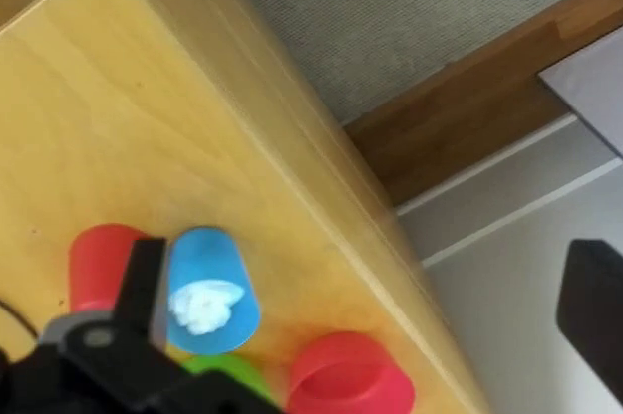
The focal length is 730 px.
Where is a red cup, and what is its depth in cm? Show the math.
Pixel: (349, 384)
Edge pixels: (289, 391), (403, 373)
Apparent span = √((403 - 289)² + (391 - 373)²) = 115 px
Physical span ≈ 11.0 cm
Depth = focal length × physical span / apparent span = 730 × 11.0 / 115 = 69.8 cm
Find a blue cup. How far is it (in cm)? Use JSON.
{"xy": [206, 260], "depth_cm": 55.6}
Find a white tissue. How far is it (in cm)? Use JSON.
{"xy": [202, 302], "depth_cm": 56.6}
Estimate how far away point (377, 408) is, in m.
0.701
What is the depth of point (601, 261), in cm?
14.4
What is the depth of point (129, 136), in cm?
55.7
